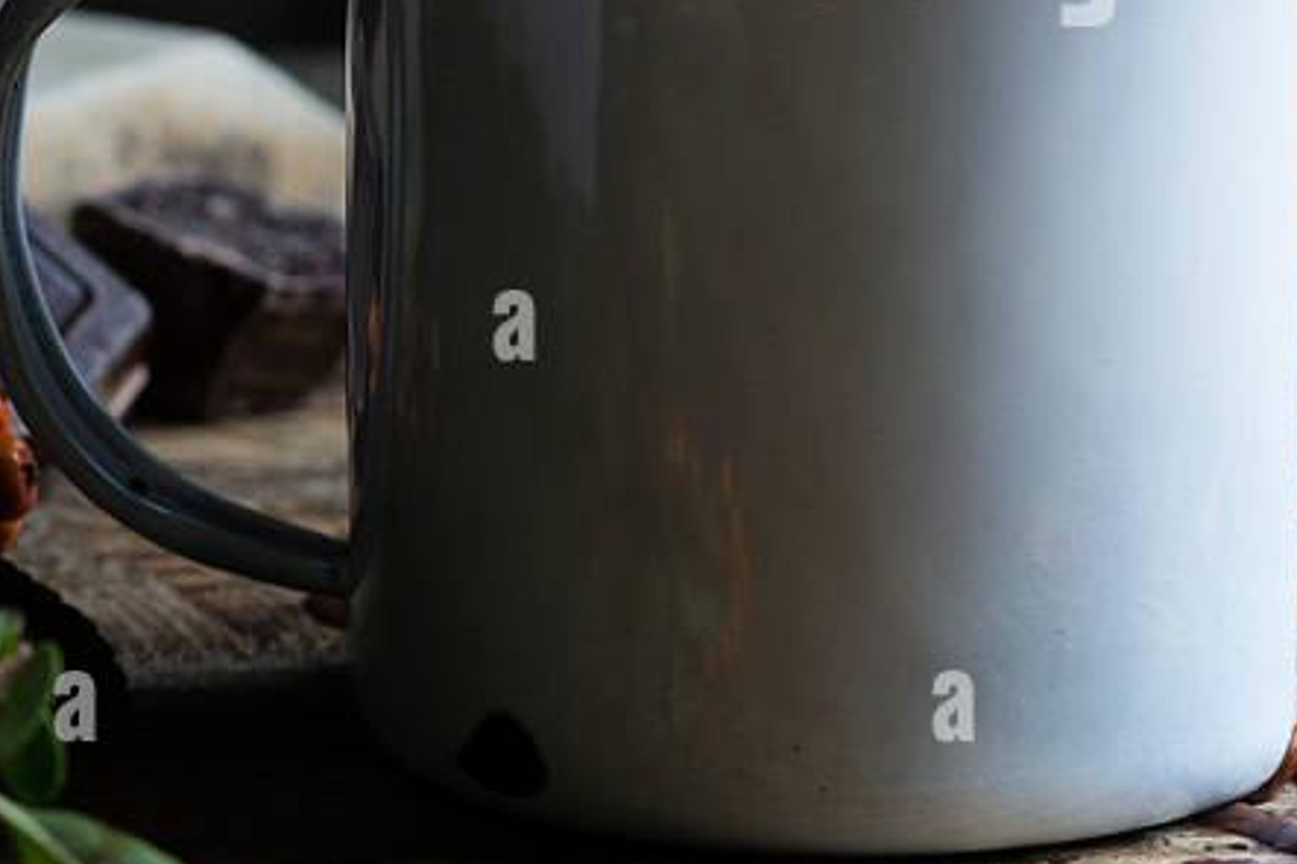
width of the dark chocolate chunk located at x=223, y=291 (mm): 28
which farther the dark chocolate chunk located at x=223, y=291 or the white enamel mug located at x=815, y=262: dark chocolate chunk
